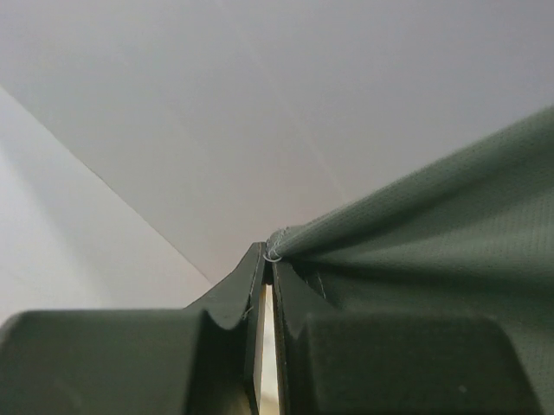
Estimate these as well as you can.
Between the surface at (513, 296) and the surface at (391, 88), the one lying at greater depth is the surface at (391, 88).
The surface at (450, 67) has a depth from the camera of 0.60 meters.
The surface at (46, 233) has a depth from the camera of 0.48 meters.
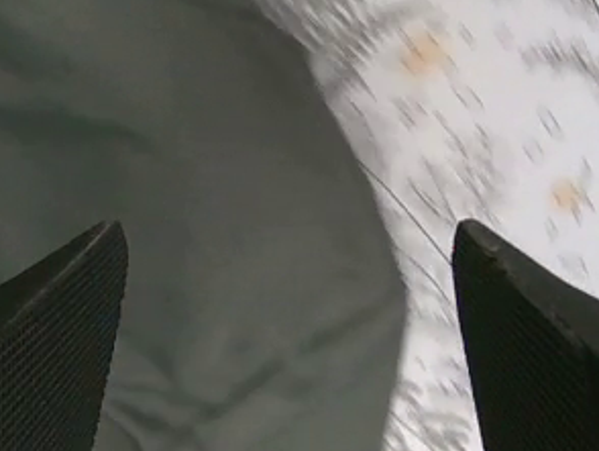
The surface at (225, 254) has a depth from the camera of 0.26 meters.
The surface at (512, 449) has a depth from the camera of 0.11 meters.
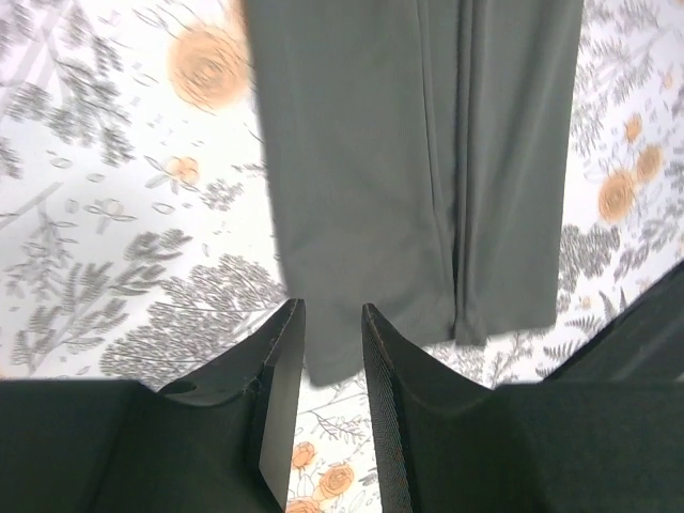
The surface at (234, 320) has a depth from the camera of 0.25 meters.
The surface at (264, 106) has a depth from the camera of 0.22 meters.
